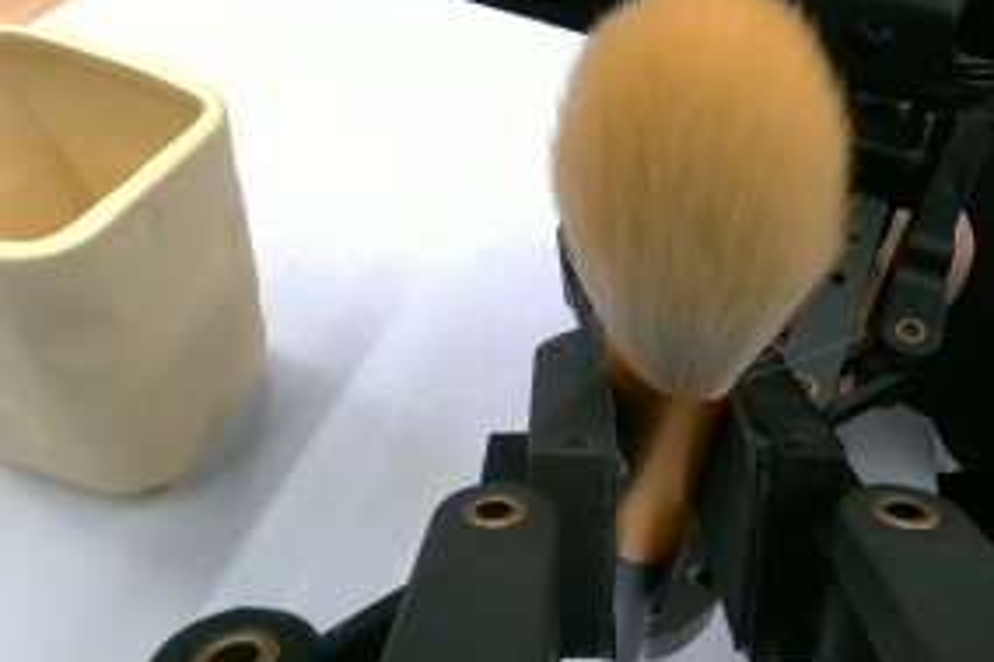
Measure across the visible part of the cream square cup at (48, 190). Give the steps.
Physical size ≈ 13.1 cm
Opposite edges: (48, 33), (48, 474)
Apparent size = 474 - 33 = 441 px
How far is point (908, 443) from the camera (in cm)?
32.7
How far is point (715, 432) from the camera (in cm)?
8.9
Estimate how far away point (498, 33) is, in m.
0.475
